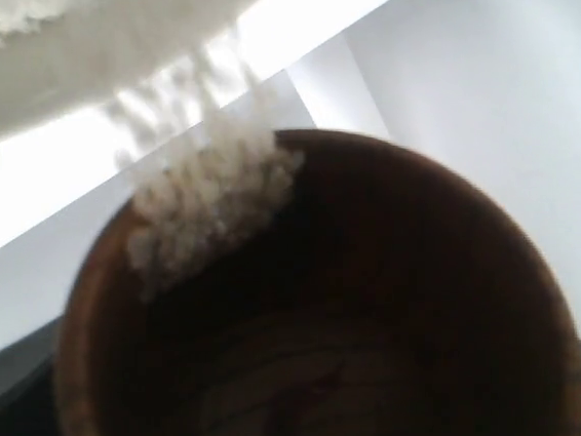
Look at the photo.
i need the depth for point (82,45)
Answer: About 0.114m.
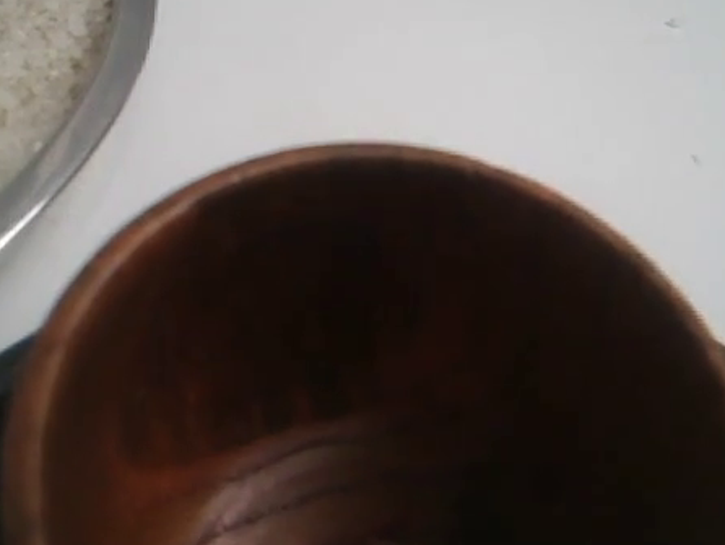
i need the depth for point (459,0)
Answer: About 0.247m.
